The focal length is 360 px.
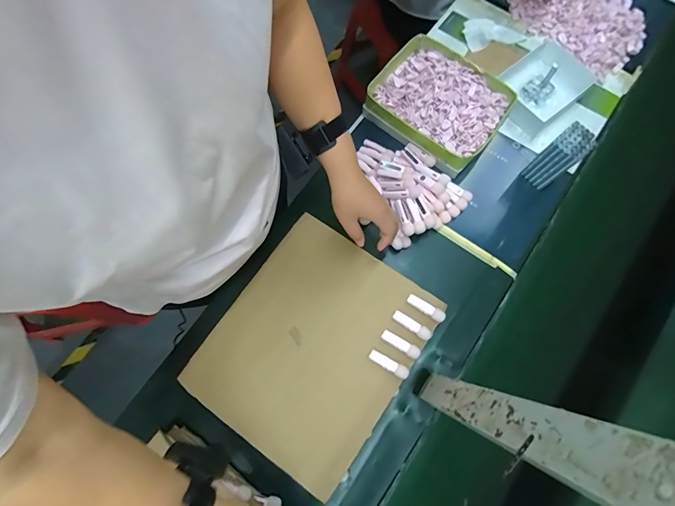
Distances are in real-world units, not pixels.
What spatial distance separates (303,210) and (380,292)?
0.202 metres

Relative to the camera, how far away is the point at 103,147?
0.211 meters

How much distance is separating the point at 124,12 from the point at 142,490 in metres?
0.386

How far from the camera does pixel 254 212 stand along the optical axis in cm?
40.9

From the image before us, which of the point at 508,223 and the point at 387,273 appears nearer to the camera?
the point at 387,273

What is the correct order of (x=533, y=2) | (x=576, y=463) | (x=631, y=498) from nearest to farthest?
(x=631, y=498)
(x=576, y=463)
(x=533, y=2)

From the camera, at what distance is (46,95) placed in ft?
0.588

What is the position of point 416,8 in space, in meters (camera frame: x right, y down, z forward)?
(0.216, -0.672, 0.986)

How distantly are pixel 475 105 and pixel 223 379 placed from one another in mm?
646

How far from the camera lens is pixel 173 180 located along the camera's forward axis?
259 mm

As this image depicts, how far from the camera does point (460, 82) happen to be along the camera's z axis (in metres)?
0.661

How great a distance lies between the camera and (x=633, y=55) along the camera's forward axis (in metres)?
0.736

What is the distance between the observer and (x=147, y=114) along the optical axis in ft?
0.729

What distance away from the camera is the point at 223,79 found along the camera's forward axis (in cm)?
25.7

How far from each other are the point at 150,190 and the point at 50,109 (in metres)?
0.072

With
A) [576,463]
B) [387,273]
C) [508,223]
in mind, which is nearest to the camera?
[576,463]

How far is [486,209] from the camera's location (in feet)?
2.227

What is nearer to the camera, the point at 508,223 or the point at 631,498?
the point at 631,498

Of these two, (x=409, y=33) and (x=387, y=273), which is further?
(x=409, y=33)

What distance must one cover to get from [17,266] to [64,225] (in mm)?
32

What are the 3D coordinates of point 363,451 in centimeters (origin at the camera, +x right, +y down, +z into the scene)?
(3.9, 30.5, 55.1)

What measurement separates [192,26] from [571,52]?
80.3 cm

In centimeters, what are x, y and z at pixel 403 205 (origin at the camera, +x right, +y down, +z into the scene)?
(11.4, -8.2, 62.3)
